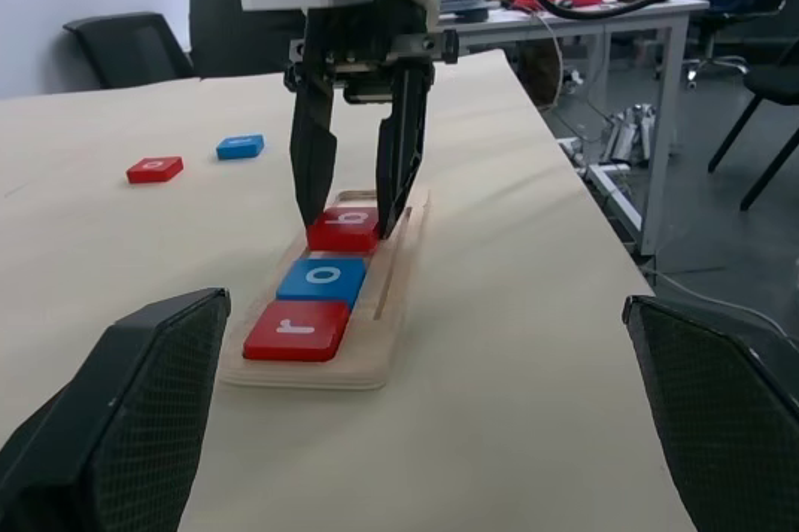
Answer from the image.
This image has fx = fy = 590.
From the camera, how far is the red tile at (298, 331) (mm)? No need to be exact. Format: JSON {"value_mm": 197}
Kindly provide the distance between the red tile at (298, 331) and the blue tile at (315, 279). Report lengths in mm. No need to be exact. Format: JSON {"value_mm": 35}
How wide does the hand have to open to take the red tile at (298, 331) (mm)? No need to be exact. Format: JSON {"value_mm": 32}
